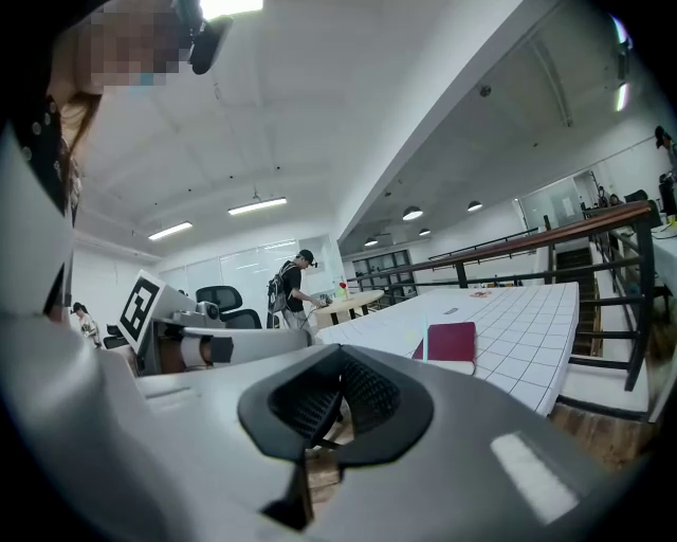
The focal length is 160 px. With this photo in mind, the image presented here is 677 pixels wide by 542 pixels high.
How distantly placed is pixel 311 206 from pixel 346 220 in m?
1.372

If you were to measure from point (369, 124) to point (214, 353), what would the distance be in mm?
2582

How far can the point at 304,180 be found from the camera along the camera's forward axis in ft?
11.871

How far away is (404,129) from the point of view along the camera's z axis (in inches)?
46.52

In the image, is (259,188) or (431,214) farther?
(431,214)

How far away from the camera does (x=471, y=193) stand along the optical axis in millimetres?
4236

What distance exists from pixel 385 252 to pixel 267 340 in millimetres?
6586

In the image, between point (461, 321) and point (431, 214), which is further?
point (431, 214)

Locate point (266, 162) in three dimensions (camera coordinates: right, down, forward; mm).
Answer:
(-1518, -2137, 2738)

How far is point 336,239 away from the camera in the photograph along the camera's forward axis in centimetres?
435.3

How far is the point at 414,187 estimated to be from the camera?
14.271 ft

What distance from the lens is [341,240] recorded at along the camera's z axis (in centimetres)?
446.9

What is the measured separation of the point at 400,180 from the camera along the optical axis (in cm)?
392.7

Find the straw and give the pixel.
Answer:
(425, 340)

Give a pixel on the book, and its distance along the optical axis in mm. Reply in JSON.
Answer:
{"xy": [452, 342], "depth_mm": 367}

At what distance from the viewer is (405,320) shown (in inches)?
30.07

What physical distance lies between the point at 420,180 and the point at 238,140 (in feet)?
14.845

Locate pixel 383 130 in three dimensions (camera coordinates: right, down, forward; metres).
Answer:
(0.499, -1.590, 1.489)

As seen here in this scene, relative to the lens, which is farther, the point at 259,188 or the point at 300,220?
the point at 300,220
